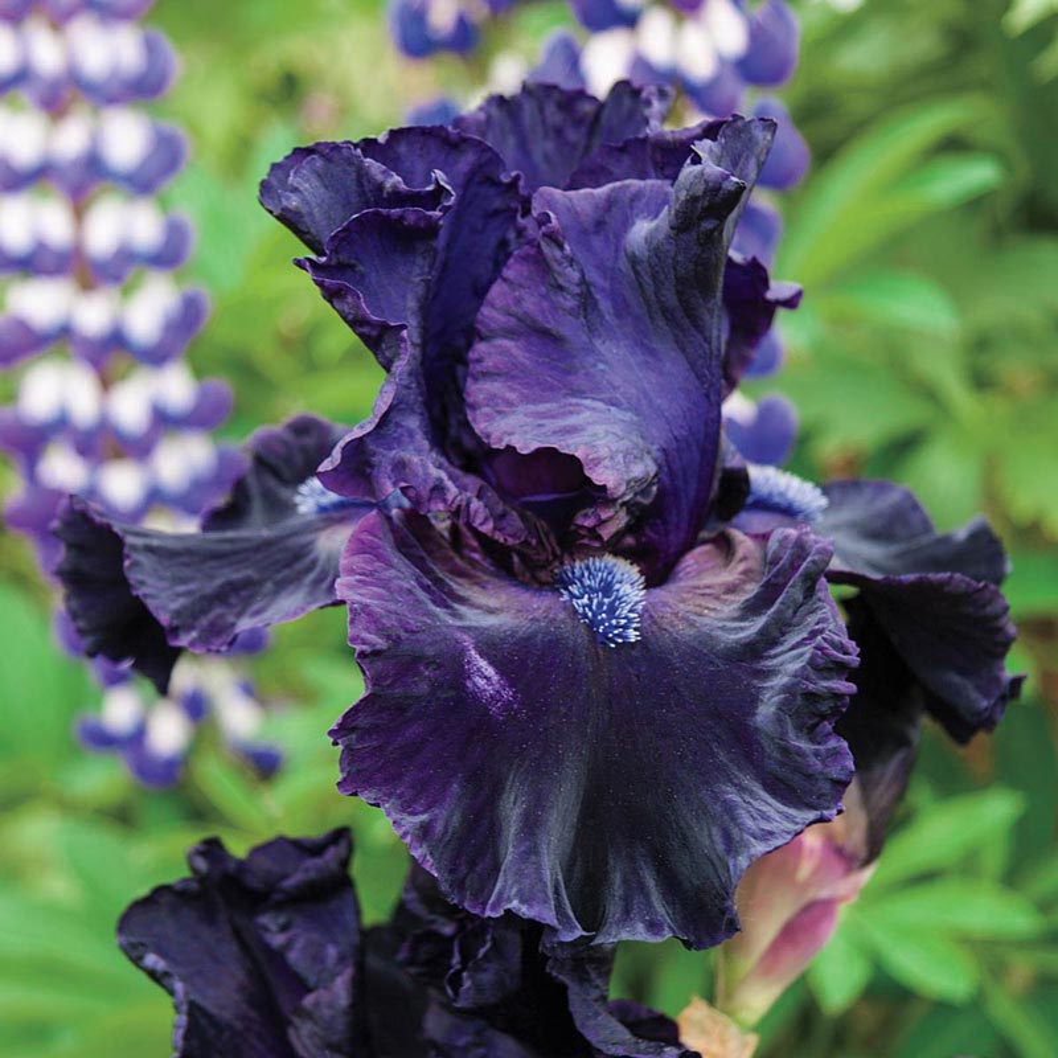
1. Please tell me the depth of the drooping petal at (594, 730) as seen from the camera. Give it in inches. Just the number.
13.2
2. Which is at less depth: the pink-tinged bud at (791, 911) or the green leaf at (959, 910)?
pink-tinged bud
3. Give me the depth of the dark purple iris at (561, 521). Give it in inches. Just the number.
14.5
4. Depth to pixel (401, 574), please. Give it in inches. Just the number.
13.4
5. Find the distance between pixel (733, 831) and the camera. Give it in inches. Just the number.
12.9
6. From where this photo was taken, how far away is pixel (597, 271) (inches)? Just the number.
14.0
